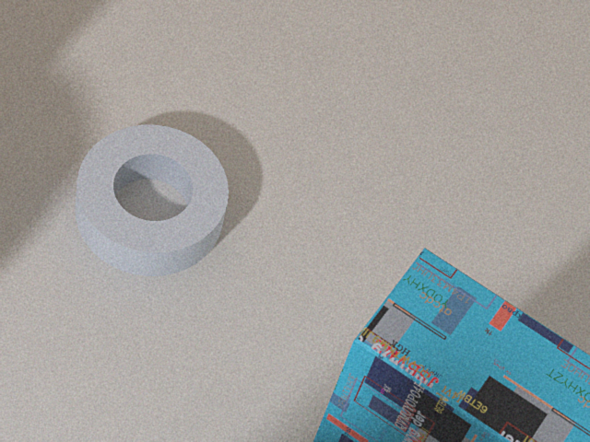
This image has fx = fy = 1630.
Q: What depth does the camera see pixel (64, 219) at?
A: Approximately 26.1 inches
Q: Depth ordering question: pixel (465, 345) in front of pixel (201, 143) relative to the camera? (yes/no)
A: Yes
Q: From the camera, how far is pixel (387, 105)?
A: Approximately 28.3 inches
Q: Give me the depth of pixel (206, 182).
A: Approximately 26.0 inches
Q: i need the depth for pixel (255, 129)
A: Approximately 27.6 inches
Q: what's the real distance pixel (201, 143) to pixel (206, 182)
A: Approximately 0.8 inches
